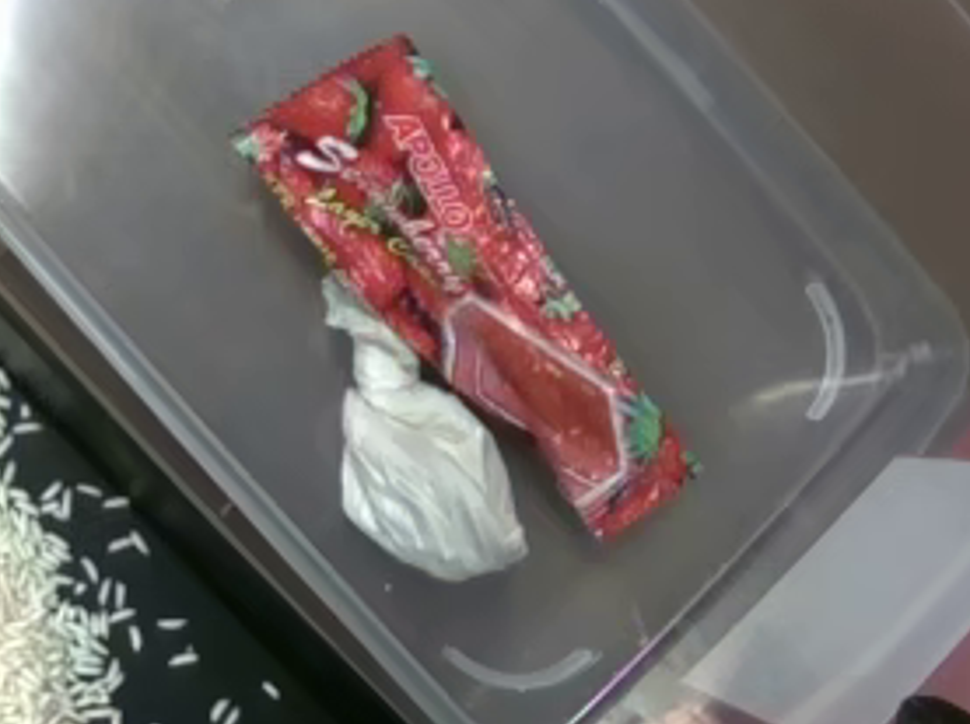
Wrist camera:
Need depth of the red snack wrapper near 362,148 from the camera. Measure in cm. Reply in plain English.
Relative to the camera, the red snack wrapper near 362,148 sits at a depth of 28.1cm.
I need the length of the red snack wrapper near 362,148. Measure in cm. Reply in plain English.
Physically, the red snack wrapper near 362,148 is about 13.4cm in length.
